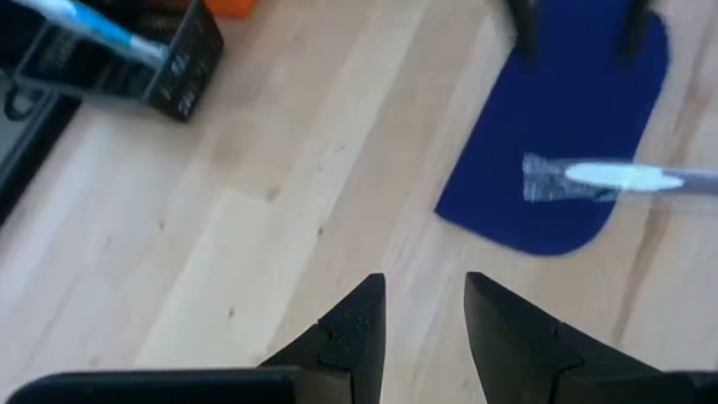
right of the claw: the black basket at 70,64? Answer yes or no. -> No
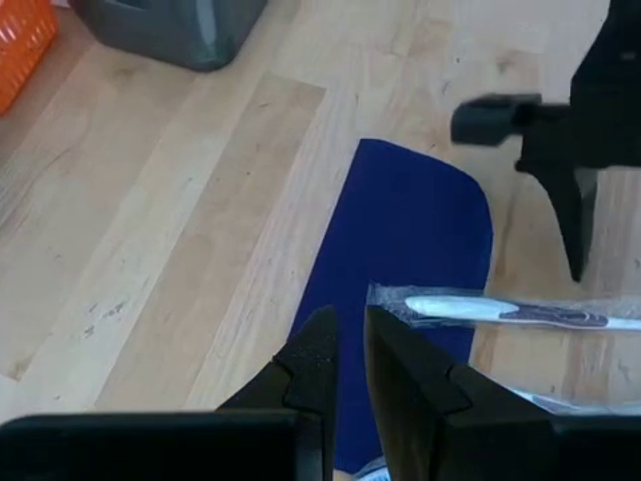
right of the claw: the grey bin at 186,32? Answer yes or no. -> No
